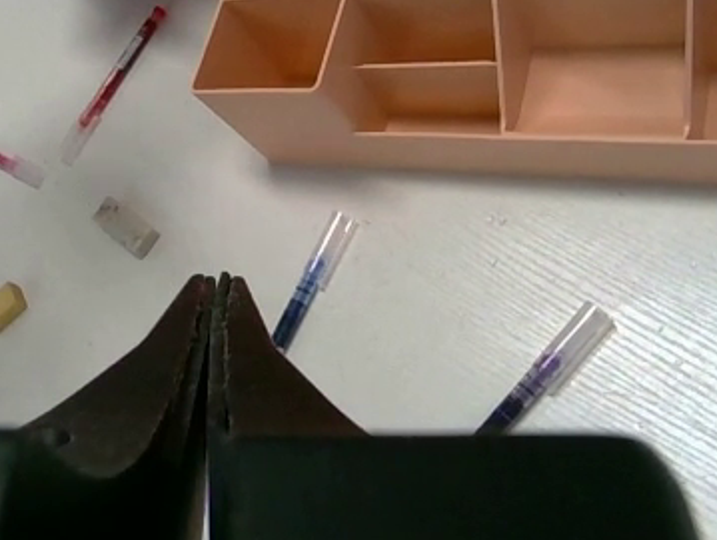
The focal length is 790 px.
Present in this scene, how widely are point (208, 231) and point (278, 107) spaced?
0.382ft

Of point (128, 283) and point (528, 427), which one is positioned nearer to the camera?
point (528, 427)

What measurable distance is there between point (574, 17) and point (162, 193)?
0.28 meters

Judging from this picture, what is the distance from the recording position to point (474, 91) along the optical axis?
1.330 feet

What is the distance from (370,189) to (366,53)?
0.08 m

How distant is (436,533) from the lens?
3.3 cm

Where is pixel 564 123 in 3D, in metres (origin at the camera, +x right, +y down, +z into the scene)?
(0.100, -0.072, 0.394)

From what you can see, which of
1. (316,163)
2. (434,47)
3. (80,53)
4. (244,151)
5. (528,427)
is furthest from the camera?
(80,53)

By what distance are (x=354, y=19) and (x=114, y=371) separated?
0.34 m

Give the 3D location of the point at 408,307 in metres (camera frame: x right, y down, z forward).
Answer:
(0.025, 0.019, 0.421)

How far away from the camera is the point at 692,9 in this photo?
1.071 ft

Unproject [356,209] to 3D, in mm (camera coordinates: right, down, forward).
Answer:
(-2, -36, 456)

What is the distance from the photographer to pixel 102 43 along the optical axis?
61.3cm

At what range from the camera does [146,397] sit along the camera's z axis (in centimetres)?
8.8

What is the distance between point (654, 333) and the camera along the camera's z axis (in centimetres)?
36.9

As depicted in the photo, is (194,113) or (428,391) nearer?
(428,391)

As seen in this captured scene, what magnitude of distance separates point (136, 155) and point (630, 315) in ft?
1.13

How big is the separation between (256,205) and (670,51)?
0.24 meters

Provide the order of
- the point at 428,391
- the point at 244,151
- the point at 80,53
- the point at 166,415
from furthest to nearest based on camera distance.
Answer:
the point at 80,53 > the point at 244,151 > the point at 428,391 > the point at 166,415

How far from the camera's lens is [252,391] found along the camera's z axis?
91mm

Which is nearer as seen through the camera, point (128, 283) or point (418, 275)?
point (418, 275)

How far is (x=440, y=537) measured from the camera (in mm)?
33

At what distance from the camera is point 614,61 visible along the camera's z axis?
15.54 inches
